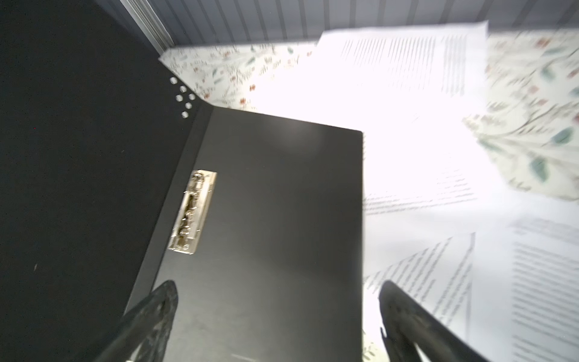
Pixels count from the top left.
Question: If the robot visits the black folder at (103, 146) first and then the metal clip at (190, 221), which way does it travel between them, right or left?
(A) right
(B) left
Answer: (A) right

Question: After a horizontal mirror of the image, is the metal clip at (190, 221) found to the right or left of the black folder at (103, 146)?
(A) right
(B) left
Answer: (B) left

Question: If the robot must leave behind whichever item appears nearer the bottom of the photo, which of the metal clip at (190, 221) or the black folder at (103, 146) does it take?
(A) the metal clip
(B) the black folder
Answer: (B) the black folder

